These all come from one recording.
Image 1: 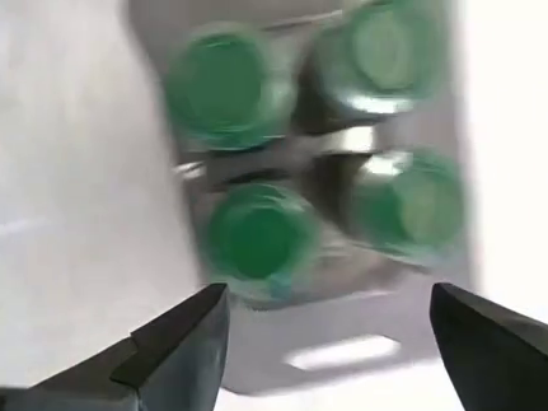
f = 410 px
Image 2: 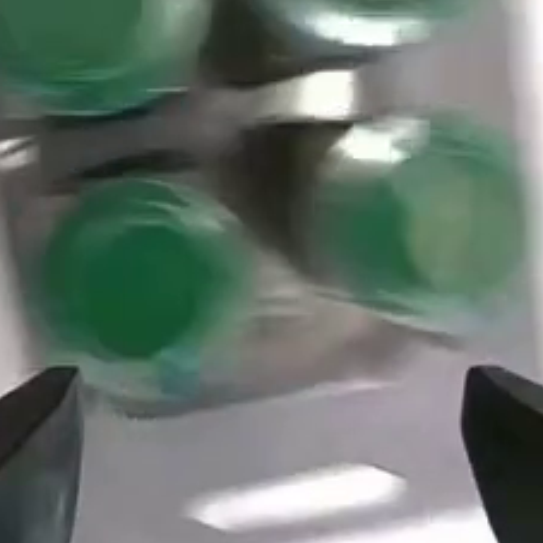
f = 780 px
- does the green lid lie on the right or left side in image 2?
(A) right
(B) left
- A
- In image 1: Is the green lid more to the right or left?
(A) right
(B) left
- A
